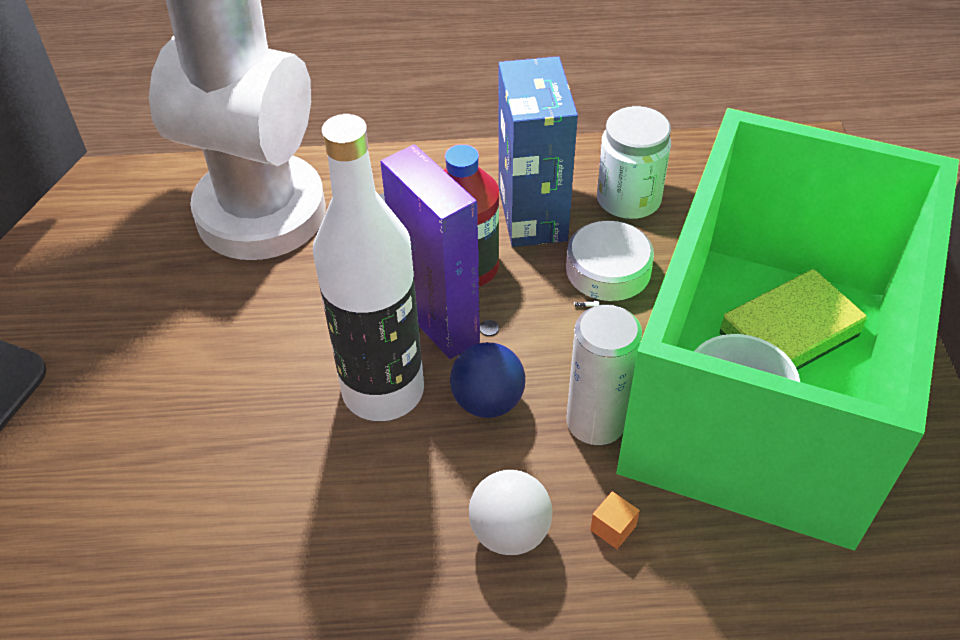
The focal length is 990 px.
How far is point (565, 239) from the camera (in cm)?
102.6
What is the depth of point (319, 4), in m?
2.518
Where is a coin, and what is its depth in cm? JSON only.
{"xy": [489, 328], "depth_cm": 95.3}
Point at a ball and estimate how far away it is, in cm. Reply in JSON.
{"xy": [510, 512], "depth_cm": 75.7}
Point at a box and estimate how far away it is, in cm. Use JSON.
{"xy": [536, 150], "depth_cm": 92.9}
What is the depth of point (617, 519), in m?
0.791
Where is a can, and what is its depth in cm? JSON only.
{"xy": [609, 260], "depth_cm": 96.3}
